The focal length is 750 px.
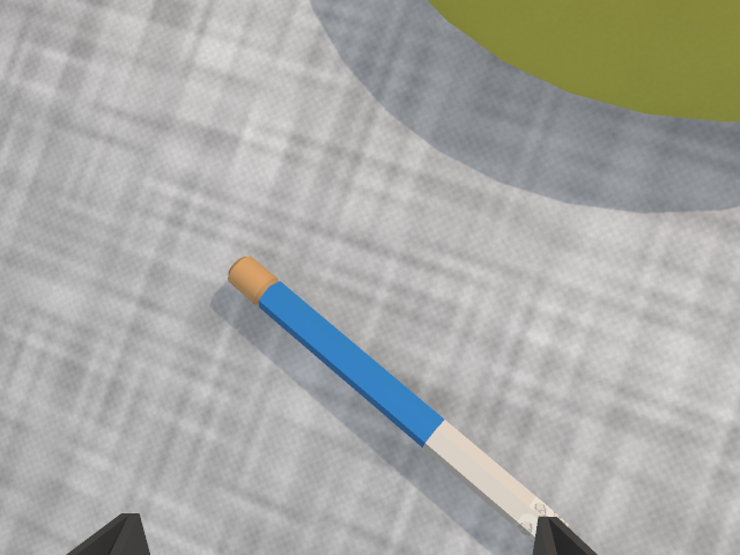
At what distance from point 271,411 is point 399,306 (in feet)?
0.117

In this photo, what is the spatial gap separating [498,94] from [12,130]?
0.116 m

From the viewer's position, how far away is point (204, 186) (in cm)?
16.9

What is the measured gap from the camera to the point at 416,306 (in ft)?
0.506

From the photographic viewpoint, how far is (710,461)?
0.137 metres

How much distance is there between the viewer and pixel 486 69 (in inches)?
6.09

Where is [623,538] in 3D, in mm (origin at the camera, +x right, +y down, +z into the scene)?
(48, 50, 140)

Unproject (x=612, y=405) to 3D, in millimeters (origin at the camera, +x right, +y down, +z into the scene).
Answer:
(47, 25, 143)

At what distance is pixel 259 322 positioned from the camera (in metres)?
0.163

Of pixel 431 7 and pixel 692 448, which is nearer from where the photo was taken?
pixel 692 448

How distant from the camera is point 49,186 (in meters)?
0.179

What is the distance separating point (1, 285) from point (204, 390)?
2.26 inches

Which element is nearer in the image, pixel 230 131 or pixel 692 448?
pixel 692 448

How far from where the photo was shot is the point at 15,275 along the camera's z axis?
179 millimetres

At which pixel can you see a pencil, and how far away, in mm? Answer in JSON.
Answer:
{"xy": [391, 397], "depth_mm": 147}

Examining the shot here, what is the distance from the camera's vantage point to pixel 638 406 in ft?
0.464

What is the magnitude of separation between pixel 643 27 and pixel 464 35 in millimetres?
37
